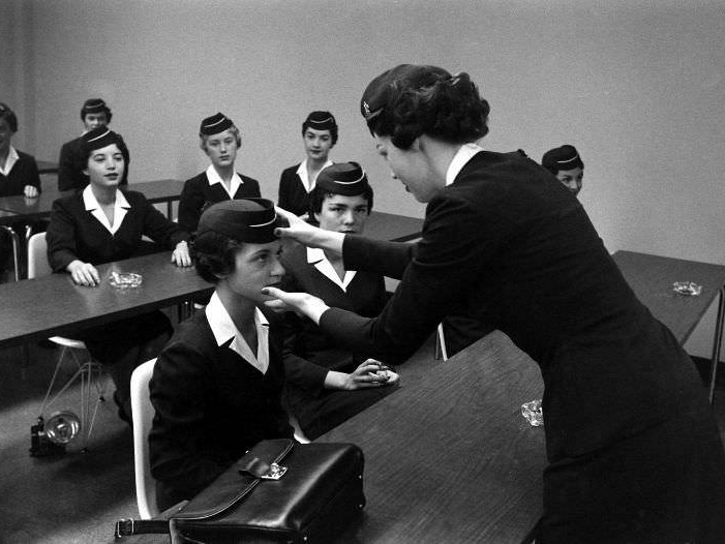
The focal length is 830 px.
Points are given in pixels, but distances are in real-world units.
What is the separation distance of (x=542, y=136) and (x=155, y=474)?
361 cm

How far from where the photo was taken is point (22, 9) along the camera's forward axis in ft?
24.1

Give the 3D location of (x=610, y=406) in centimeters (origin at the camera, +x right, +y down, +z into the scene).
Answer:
(41, 23, 138)

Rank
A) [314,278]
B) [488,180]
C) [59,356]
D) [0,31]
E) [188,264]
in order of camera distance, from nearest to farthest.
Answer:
[488,180]
[314,278]
[188,264]
[59,356]
[0,31]

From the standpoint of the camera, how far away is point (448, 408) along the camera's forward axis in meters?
1.97

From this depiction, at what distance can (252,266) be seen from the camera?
217 centimetres

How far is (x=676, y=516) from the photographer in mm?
1450

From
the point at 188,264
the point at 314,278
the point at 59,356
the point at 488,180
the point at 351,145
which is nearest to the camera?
the point at 488,180

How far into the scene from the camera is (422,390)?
2.07 meters

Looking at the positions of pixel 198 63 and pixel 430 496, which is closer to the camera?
pixel 430 496

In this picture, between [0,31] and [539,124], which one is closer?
[539,124]

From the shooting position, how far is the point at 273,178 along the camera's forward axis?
613 centimetres

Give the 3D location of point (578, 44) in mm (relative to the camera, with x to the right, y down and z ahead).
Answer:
(1230, -1292, 4718)

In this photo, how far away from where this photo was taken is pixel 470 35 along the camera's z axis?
506 centimetres

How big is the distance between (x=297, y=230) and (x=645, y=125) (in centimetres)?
312

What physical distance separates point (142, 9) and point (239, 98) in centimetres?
129

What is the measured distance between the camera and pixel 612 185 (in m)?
4.74

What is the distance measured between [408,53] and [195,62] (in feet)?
6.44

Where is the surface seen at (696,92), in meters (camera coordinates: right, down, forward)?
(1.78, -0.95, 4.41)

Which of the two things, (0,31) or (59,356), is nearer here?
(59,356)

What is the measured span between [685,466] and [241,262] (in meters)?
1.20

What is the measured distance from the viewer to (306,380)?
101 inches

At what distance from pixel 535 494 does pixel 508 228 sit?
0.54 m
